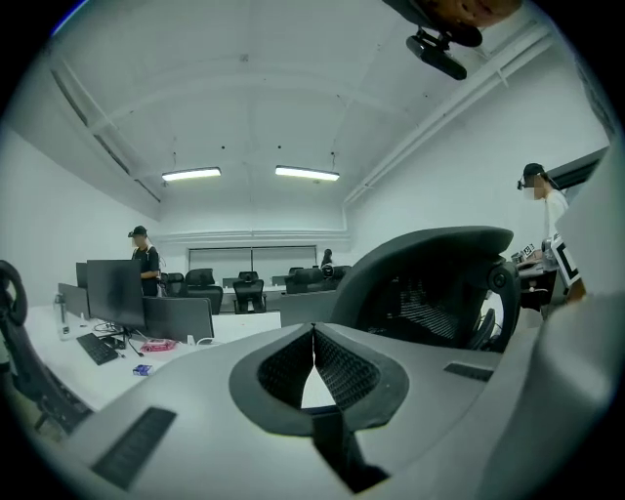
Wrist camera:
> What's the difference between how far the spot at pixel (x=202, y=210) is and how far the spot at pixel (x=396, y=233) is from the camera (meters)? Number only.
0.56
> The spot at pixel (x=267, y=284) or the spot at pixel (x=225, y=157), which one's closer?
spot at pixel (x=225, y=157)
> The spot at pixel (x=305, y=262) is how far from the camera (meters)? Number only.
4.07
> Check whether the spot at pixel (x=320, y=303) lies at a greater depth than the spot at pixel (x=271, y=249).
No.
